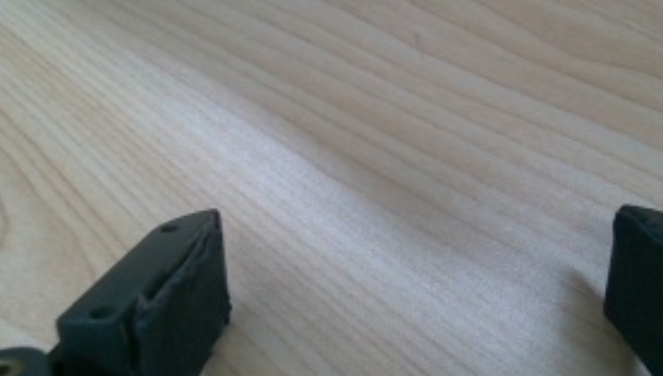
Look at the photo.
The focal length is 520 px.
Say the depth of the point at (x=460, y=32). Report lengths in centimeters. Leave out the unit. 14.0
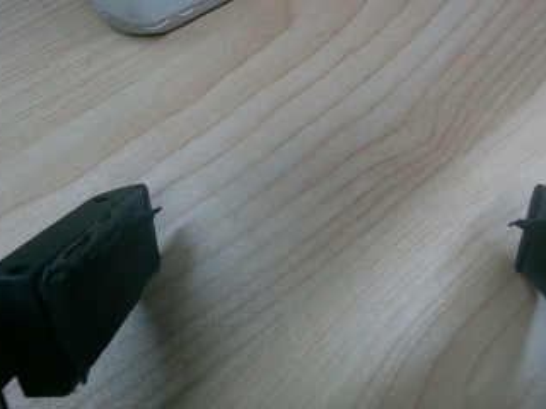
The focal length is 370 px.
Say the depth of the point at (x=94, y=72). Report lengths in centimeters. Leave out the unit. 12.7
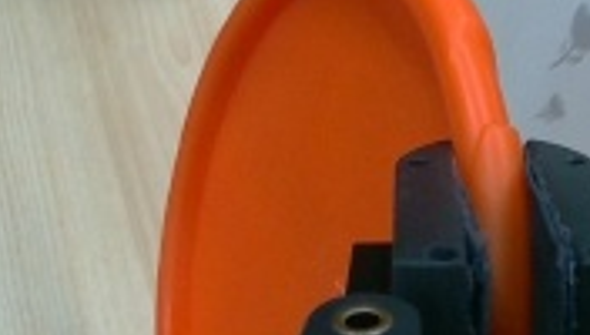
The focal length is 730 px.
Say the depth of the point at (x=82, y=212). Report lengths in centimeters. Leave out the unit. 31.6
